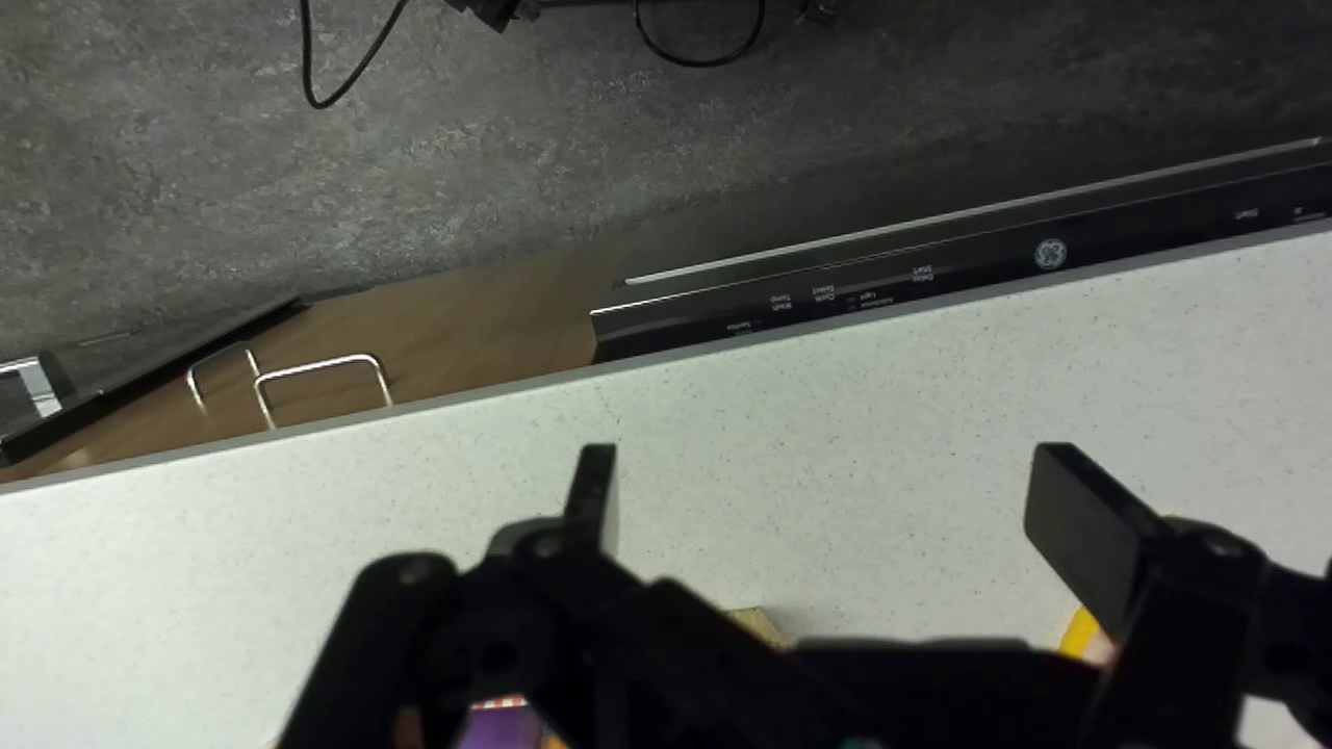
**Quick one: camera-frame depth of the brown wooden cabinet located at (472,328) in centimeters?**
78.2 cm

